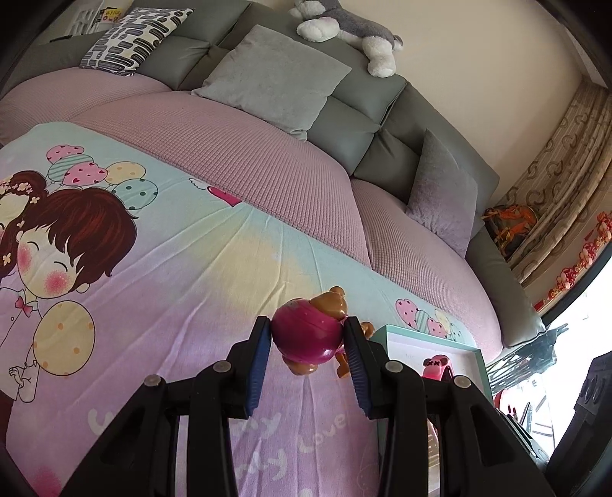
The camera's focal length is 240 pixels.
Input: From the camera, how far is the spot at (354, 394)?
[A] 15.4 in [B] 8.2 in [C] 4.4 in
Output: B
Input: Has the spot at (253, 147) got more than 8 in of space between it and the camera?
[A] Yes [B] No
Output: A
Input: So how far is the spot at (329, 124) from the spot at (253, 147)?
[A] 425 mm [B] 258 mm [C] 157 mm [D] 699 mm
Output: A
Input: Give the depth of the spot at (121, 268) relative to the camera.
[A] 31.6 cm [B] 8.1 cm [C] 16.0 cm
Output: C
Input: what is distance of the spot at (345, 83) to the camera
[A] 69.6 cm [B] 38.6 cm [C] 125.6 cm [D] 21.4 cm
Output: A
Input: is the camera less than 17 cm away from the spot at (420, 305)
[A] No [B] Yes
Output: A
